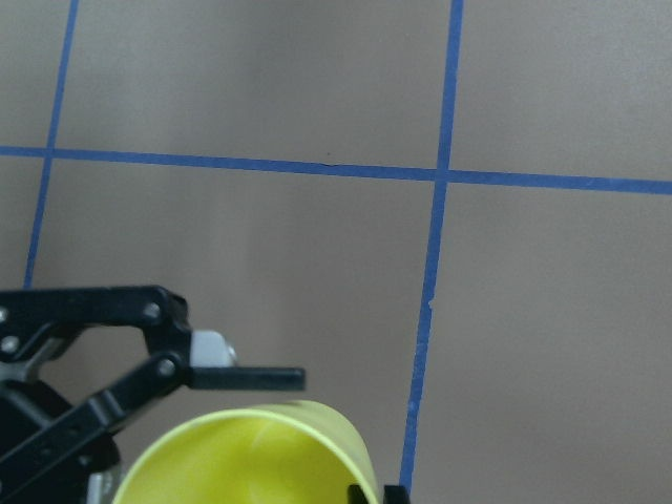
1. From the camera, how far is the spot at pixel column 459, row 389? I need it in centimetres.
The depth is 37.6 cm.
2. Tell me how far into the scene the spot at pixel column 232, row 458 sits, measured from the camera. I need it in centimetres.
Estimated at 19.0 cm.
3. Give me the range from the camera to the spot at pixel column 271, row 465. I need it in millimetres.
It's about 202 mm away.
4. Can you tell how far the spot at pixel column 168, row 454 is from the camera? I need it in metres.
About 0.165 m.
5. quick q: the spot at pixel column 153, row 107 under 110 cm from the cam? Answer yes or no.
Yes
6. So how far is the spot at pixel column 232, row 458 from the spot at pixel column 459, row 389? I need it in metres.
The distance is about 0.232 m.
